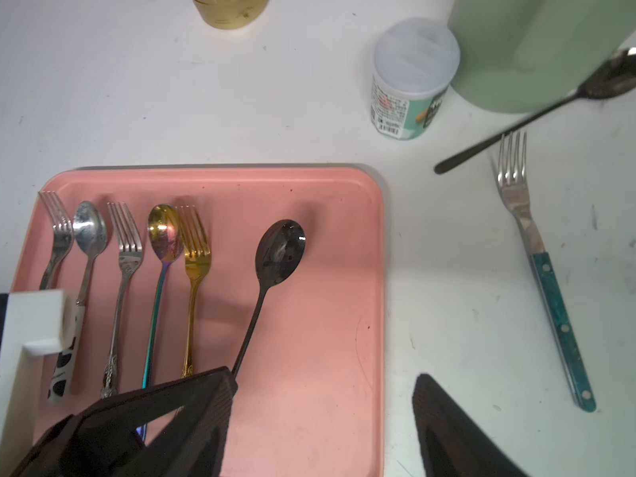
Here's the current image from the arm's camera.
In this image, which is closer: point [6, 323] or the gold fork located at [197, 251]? Point [6, 323]
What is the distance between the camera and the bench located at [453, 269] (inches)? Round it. About 10 in
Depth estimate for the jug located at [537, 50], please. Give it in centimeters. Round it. About 18 cm
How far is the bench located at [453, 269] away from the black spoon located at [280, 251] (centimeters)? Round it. About 16 cm
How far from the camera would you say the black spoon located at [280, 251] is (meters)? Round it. About 0.22 m
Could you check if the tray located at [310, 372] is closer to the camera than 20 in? Yes
